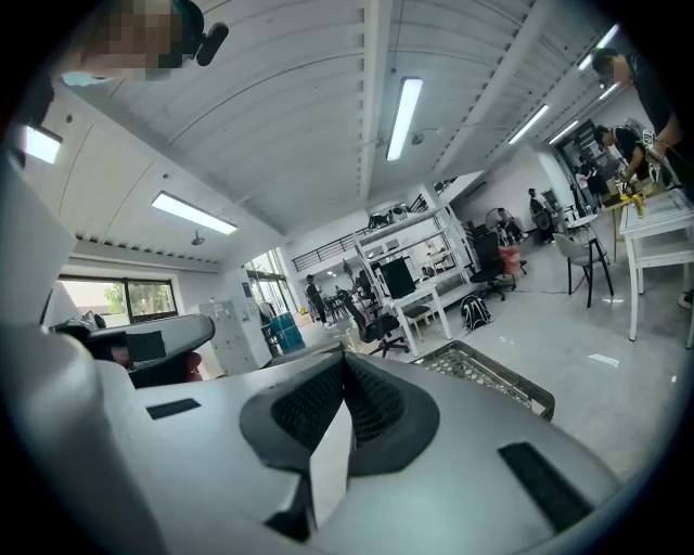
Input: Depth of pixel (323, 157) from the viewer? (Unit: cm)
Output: It's 197.1 centimetres away.
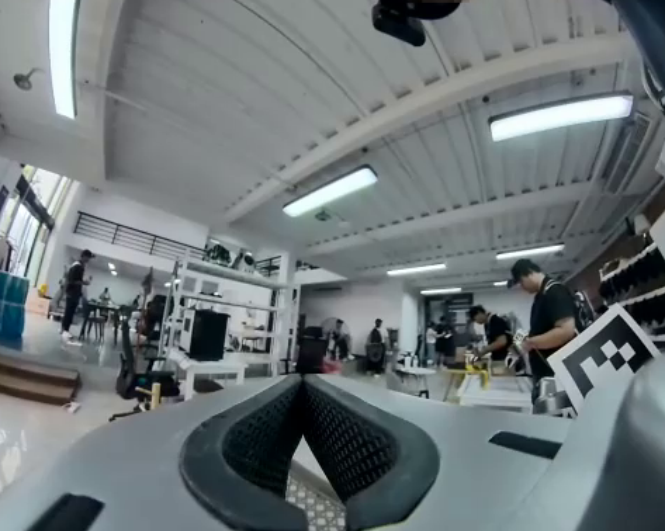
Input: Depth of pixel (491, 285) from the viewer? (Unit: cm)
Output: It's 605.2 centimetres away.
